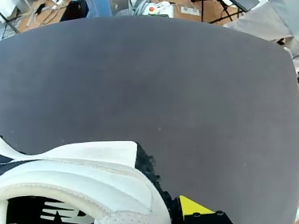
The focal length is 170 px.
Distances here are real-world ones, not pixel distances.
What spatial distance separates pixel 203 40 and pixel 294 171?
1.641 feet

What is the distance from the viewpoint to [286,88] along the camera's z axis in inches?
16.42

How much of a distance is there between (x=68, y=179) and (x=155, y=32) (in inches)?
17.64

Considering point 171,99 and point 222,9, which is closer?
point 171,99

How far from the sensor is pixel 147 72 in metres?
0.405

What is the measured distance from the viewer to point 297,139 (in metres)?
0.384

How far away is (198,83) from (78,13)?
1.062 m

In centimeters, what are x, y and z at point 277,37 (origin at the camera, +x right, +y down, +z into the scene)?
(59.3, -38.3, 57.7)

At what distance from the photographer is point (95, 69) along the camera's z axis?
404 mm

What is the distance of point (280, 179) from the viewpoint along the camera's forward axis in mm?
356

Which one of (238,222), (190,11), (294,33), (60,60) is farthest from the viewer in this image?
(190,11)

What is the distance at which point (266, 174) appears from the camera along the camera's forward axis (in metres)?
0.359

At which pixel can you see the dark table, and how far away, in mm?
(151, 88), 396 mm

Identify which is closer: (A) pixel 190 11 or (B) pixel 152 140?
(B) pixel 152 140

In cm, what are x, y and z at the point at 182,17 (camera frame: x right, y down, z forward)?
(27.0, -86.2, 134.0)

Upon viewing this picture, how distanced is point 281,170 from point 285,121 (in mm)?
154

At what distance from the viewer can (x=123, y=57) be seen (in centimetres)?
41.2

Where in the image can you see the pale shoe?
(64,192)

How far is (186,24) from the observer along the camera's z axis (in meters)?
0.442
